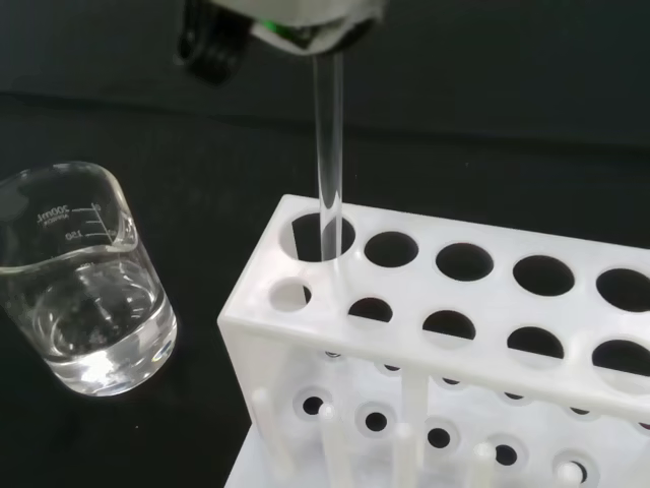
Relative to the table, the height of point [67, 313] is 58 millimetres.
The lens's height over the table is 268 millimetres.
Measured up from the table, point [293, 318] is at 89 millimetres.
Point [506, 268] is 88 millimetres above the table.
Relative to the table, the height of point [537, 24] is 0 millimetres.
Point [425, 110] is 0 millimetres above the table.
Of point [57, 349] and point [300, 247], point [300, 247] is higher.
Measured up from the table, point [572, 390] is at 89 millimetres.
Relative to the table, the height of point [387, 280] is 89 millimetres.
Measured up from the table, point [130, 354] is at 25 millimetres.
